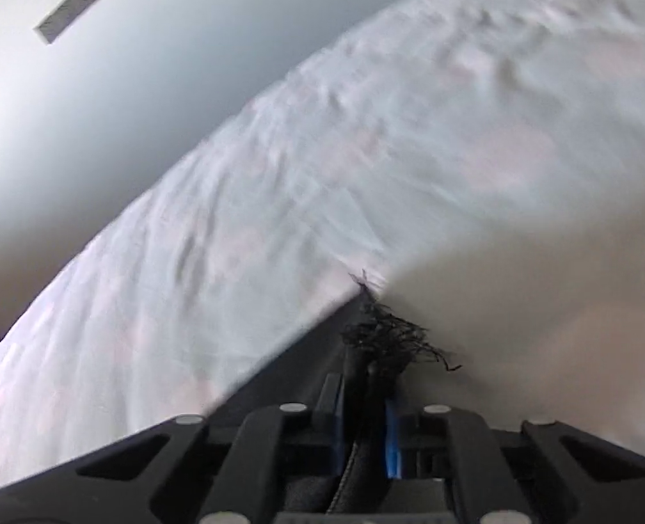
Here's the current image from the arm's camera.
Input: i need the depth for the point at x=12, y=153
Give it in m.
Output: 1.456 m
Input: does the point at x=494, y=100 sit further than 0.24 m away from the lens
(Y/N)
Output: Y
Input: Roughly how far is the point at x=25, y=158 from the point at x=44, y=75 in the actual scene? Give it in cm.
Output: 31.3 cm
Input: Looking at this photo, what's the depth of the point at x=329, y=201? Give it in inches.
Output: 16.6 in
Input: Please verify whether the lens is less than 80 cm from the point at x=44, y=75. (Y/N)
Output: N
